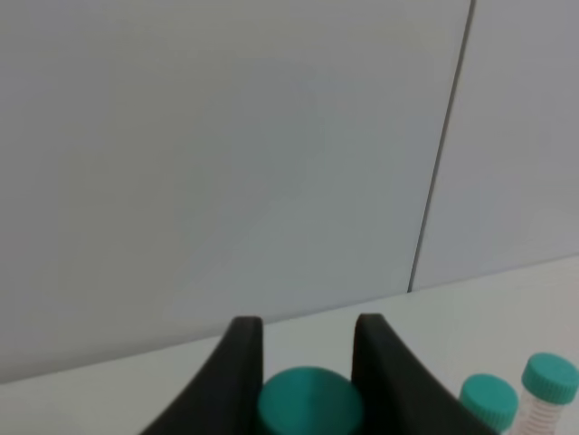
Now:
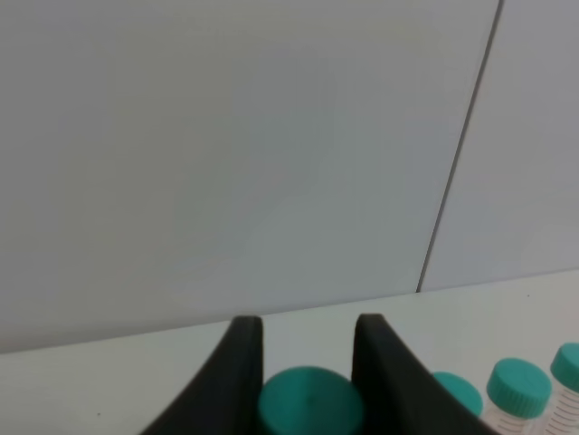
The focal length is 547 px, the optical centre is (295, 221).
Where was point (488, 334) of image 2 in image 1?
[479, 331]
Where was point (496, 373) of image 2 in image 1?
[464, 390]
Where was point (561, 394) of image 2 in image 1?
[532, 403]
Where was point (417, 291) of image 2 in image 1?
[409, 290]
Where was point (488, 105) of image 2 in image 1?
[467, 107]
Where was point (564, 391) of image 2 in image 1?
[534, 400]
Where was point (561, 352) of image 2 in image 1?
[530, 364]
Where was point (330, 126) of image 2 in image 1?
[311, 141]
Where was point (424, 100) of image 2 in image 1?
[403, 107]
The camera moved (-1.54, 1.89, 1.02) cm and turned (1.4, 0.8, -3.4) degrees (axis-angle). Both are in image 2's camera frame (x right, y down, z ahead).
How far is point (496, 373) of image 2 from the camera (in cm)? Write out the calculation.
Same point in image 1: (464, 390)
Lens distortion: small
With the camera's turn undone = (464, 390) rotated by (-1.4, -0.8, 3.4) degrees = (446, 414)
Shift in x = 446 - 496 = -50 px
Pixels from centre = 446 - 295 = 151 px
Depth = (focal length * move right - pixels from centre * move ahead) / shift = (547 * (-1.54) - 151 * 1.02) / (-50) = (-842.38 - 154.02) / (-50) = -996.4 / (-50) = 19.9 cm
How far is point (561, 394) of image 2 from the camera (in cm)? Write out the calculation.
Same point in image 1: (532, 403)
Lens distortion: small
With the camera's turn undone = (532, 403) rotated by (-1.4, -0.8, 3.4) degrees = (513, 430)
Shift in x = 513 - 561 = -48 px
Pixels from centre = 513 - 295 = 218 px
Depth = (focal length * move right - pixels from centre * move ahead) / shift = (547 * (-1.54) - 218 * 1.02) / (-48) = (-842.38 - 222.36) / (-48) = -1064.74 / (-48) = 22.2 cm
